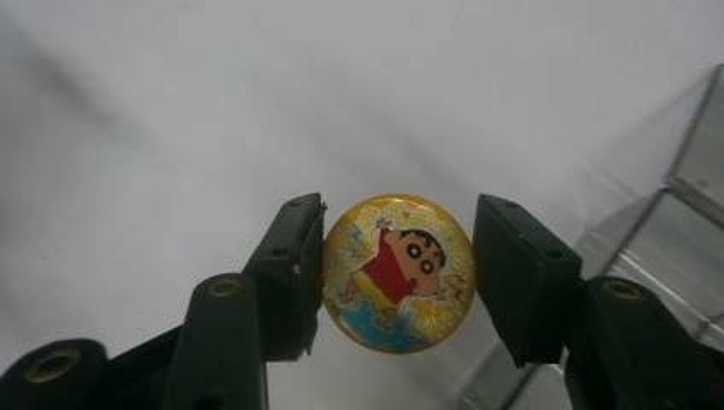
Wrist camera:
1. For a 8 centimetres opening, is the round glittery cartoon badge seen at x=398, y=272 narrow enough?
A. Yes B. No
A
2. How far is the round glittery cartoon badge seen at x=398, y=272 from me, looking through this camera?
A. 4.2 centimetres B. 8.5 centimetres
B
